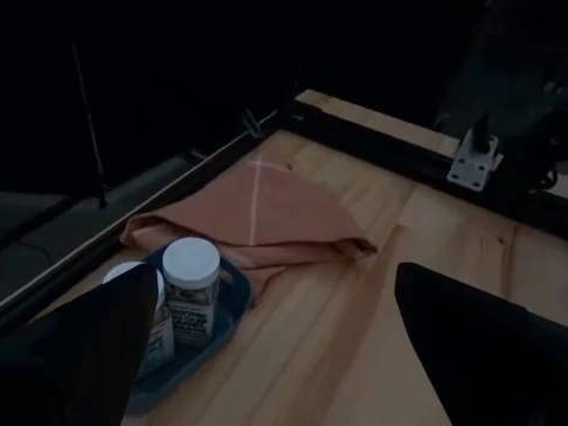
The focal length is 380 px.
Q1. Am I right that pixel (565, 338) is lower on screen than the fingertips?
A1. yes

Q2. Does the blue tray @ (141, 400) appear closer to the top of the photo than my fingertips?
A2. no

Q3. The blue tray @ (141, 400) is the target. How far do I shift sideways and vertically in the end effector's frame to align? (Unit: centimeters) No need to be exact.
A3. left by 9 / down by 18

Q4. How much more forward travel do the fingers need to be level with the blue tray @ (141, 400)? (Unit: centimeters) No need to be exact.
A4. 13

